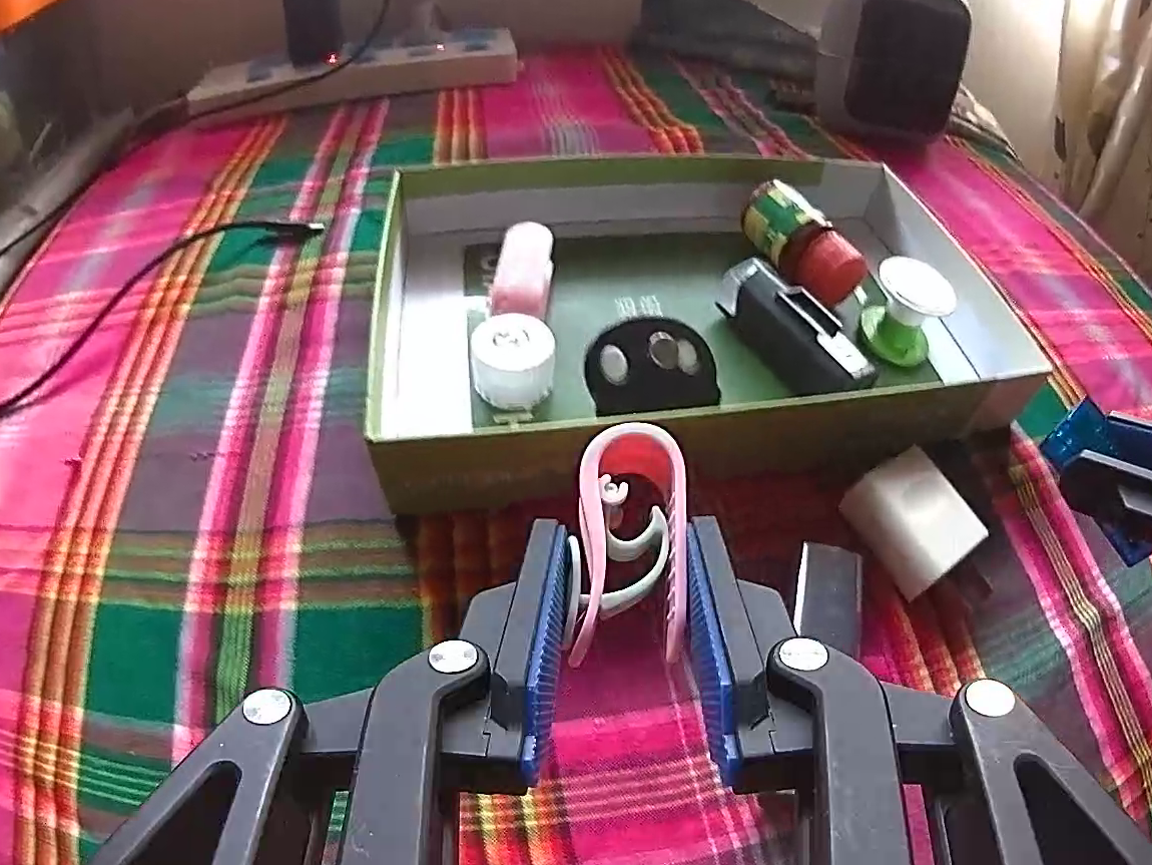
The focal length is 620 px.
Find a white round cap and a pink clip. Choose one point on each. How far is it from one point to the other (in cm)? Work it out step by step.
White round cap: pixel (511, 350), depth: about 19.4 cm
Pink clip: pixel (522, 278), depth: about 21.3 cm
Difference in the image plane: about 2.6 cm
Depth difference = 21.3 - 19.4 = 1.9 cm
Distance = sqrt(difference in the image plane^2 + depth difference^2) = sqrt(2.6^2 + 1.9^2) = 3.2 cm
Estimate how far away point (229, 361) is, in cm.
20.6
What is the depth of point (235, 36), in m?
0.41
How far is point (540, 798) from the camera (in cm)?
12.2
